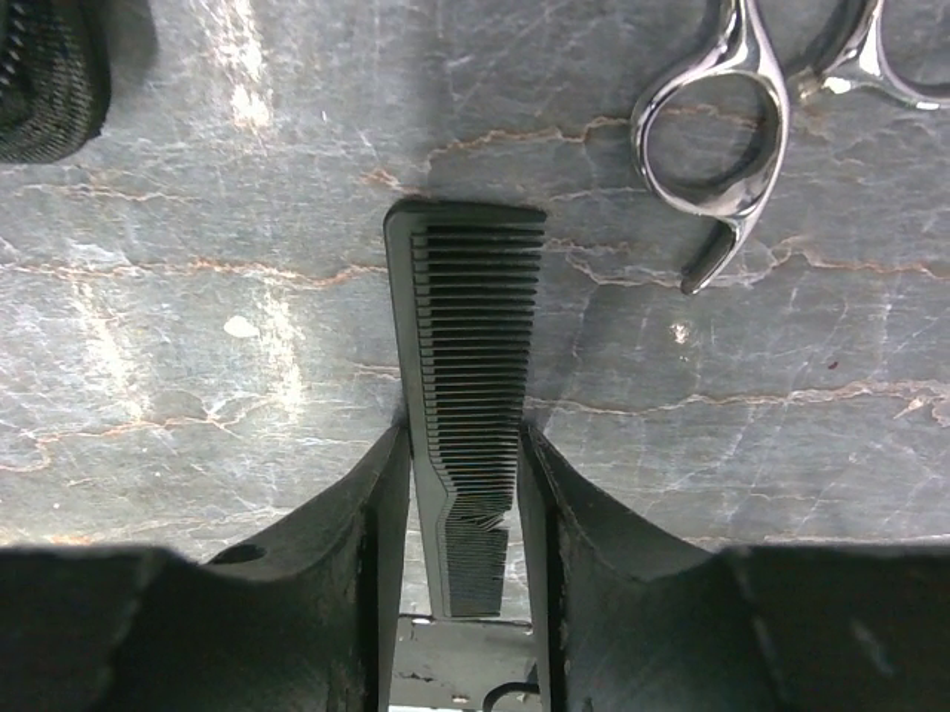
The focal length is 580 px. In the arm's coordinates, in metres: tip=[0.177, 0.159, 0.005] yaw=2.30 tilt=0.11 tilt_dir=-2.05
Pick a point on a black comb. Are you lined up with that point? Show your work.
Black comb: at (463, 258)
Spot straight below the gripper: (464, 438)
Error right in the picture ≈ 0.000 m
Error up in the picture ≈ 0.057 m
Picture right, in the arm's axes = (cos(yaw), sin(yaw)) = (cos(2.30), sin(2.30)) = (-0.666, 0.746)
Picture up, in the arm's axes = (-sin(yaw), cos(yaw)) = (-0.746, -0.666)
Move = error right × picture right + error up × picture up = 0.000 × (-0.666, 0.746) + 0.057 × (-0.746, -0.666) = (-0.043, -0.038) m
Target = tip + move = (0.177, 0.159) + (-0.043, -0.038) = (0.134, 0.121) m
Distance to move = √((-0.043)² + (-0.038)²) = 0.057 m
Lined up (within 0.02 m)? 0.057 ≥ 0.02, so no
